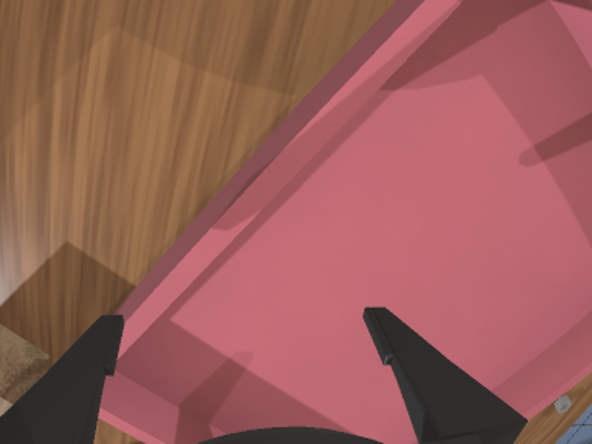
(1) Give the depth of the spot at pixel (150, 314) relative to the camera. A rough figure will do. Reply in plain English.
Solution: 14 cm from the camera.
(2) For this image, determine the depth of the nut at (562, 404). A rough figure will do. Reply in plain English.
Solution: That's 22 cm.
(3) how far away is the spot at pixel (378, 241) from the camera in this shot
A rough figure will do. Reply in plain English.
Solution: I'd say 16 cm.
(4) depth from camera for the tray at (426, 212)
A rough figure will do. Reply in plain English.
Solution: Close to 16 cm.
